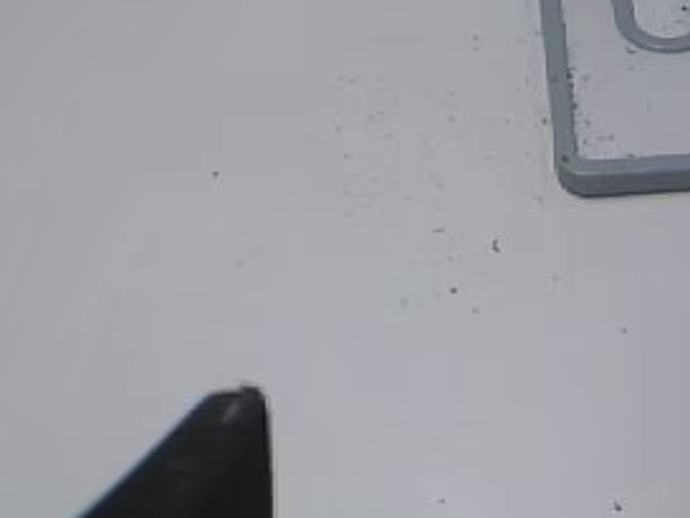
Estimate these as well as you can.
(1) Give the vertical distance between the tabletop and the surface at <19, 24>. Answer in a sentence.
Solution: Relative to the tabletop, the height of the surface at <19, 24> is 0 mm.
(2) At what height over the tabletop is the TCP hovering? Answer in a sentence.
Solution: The tool tip's height over the tabletop is 220 mm.
